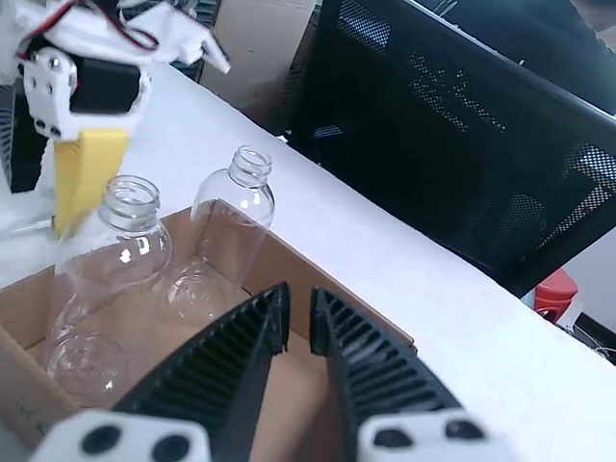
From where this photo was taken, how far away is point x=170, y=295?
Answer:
The camera is separated from point x=170, y=295 by 10.2 inches.
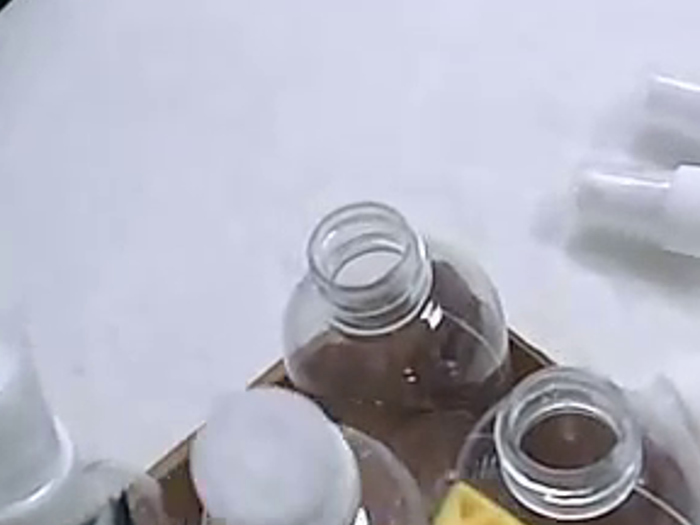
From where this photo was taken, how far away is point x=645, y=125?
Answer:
The camera is separated from point x=645, y=125 by 11.3 inches.
